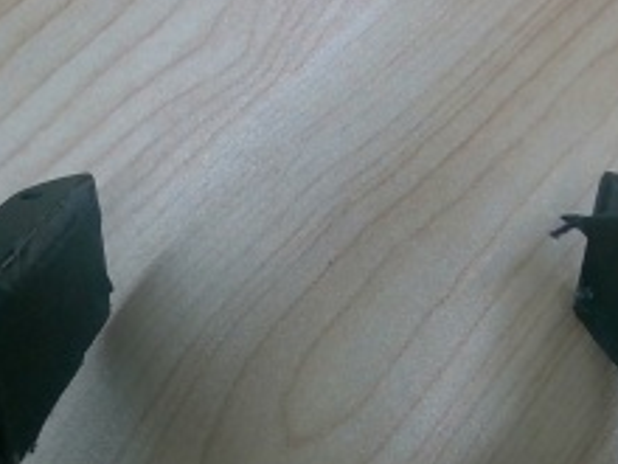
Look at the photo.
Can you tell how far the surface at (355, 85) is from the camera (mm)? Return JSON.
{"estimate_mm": 118}
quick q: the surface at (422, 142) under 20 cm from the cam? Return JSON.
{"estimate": true}
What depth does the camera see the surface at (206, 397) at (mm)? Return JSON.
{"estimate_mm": 99}
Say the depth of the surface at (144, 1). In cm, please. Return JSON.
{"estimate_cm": 12.7}
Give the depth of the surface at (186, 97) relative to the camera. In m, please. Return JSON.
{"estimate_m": 0.118}
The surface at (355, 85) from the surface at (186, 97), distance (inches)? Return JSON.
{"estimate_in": 1.3}
